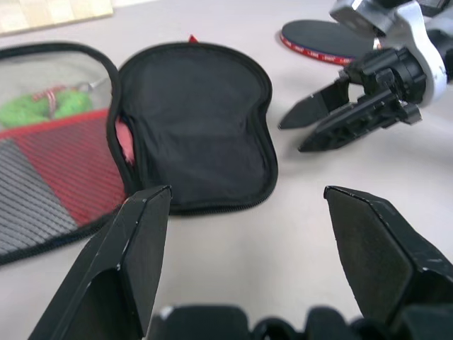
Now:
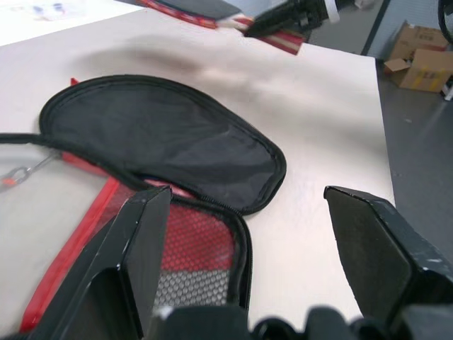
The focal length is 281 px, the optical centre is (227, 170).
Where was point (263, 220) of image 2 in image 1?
[355, 154]
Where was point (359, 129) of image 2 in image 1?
out of view
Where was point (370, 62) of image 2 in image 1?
out of view
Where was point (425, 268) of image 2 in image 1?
on the gripper
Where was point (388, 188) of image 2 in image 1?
out of view
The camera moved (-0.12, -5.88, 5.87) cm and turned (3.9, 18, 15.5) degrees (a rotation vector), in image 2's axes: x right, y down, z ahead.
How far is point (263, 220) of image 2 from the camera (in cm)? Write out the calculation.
In image 1: (355, 154)
Lens distortion: small
Corrected for the turn = (355, 154) rotated by (-3.9, -18, -15.5) degrees = (254, 154)
Shift in y = 154 - 220 = -66 px
Pixels from centre = 154 - 170 = -16 px
Depth = (focal length * move down - pixels from centre * move ahead) / shift = (281 * (-5.88) - (-16) * 5.87) / (-66) = (-1652.28 - (-93.92)) / (-66) = -1558.36 / (-66) = 23.6 cm
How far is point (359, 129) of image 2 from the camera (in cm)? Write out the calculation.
In image 1: out of view, so can't triangulate
Depth ~ 37.7 cm
